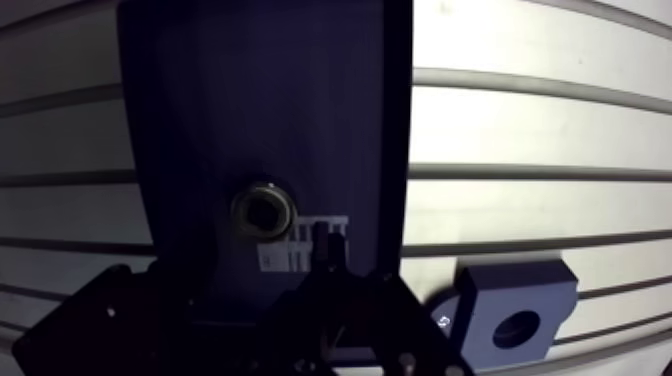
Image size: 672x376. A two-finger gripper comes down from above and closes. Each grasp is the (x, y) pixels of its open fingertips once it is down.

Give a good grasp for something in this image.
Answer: [[207, 215], [326, 216]]

